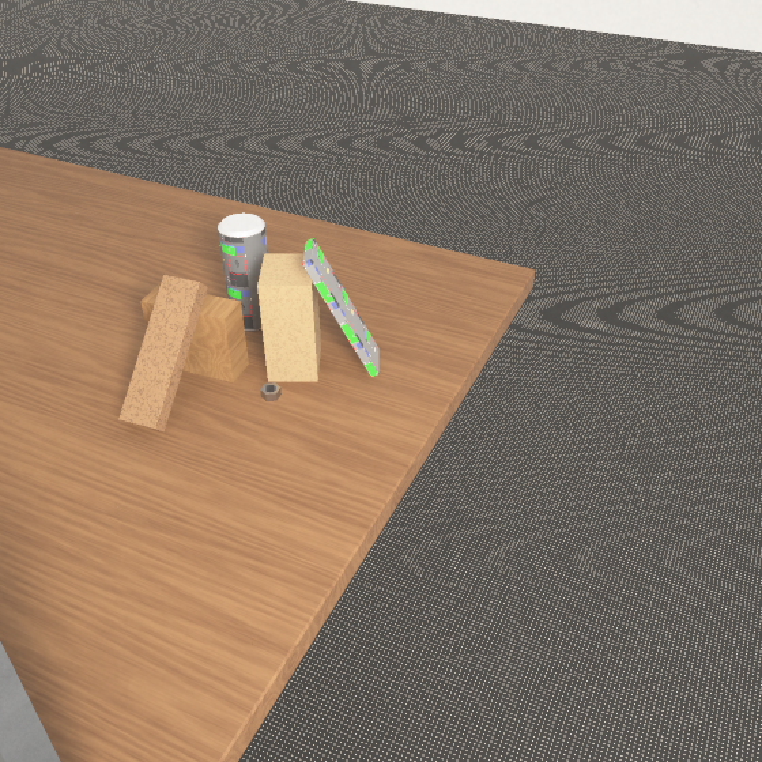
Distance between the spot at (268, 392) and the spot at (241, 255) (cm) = 16 cm
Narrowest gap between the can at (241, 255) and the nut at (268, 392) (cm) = 11 cm
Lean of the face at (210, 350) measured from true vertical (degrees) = 0 degrees
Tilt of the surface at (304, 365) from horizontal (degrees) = 90 degrees
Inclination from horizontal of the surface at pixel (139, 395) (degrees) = 41 degrees
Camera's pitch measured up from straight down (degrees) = 51 degrees
